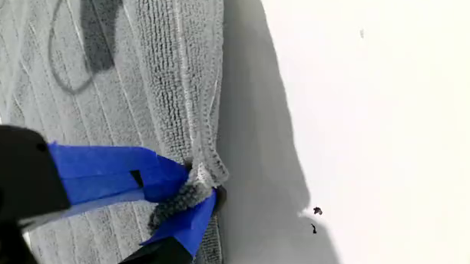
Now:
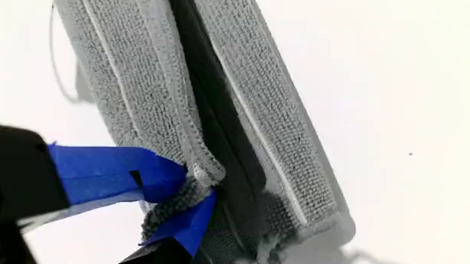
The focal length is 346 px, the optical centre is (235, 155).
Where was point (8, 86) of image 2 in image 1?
out of view
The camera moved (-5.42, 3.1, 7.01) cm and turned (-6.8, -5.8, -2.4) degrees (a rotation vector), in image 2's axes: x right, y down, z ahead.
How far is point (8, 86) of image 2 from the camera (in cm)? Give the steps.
Same point in image 1: out of view, so can't triangulate
Estimated depth ≈ 28.3 cm
